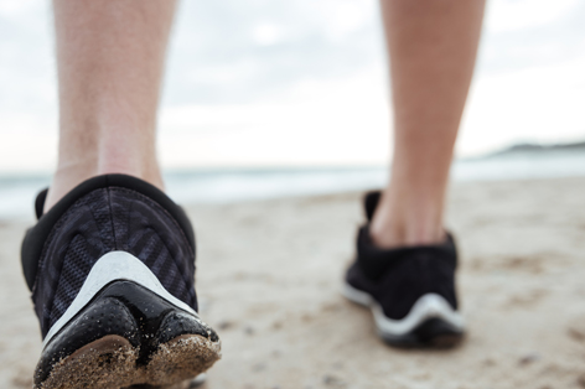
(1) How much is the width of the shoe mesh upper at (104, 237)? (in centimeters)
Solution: 7.7 cm
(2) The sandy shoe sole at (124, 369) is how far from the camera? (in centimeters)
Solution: 21.7 cm
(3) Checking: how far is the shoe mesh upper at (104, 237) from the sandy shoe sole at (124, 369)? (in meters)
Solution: 0.067 m
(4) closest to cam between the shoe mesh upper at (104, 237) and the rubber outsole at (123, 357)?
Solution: The rubber outsole
